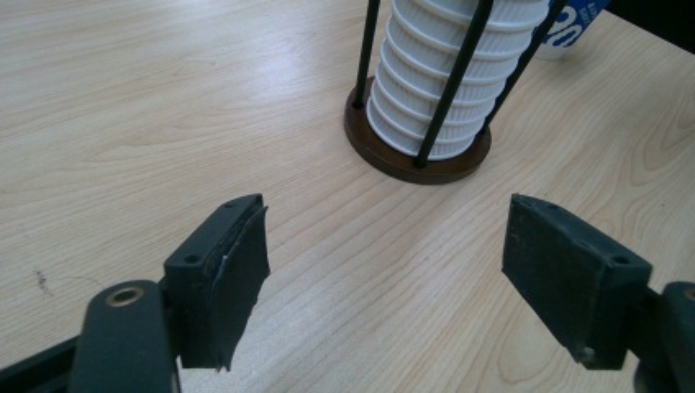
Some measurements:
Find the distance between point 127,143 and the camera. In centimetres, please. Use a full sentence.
From where the picture was taken, point 127,143 is about 21.8 cm away.

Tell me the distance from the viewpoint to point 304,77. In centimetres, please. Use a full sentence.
The camera is separated from point 304,77 by 28.2 cm.

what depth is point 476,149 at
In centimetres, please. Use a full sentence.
The estimated depth of point 476,149 from the camera is 24.7 cm.

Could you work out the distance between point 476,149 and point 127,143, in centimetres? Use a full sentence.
The real-world distance between point 476,149 and point 127,143 is approximately 22.7 cm.

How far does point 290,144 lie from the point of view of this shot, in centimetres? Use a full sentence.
In this image, the depth of point 290,144 is roughly 23.7 cm.

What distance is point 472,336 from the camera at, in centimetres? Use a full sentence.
Point 472,336 has a depth from the camera of 18.0 cm.

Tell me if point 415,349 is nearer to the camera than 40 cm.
yes

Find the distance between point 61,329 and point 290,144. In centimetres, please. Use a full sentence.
As the crow flies, point 61,329 to point 290,144 is 15.2 cm.

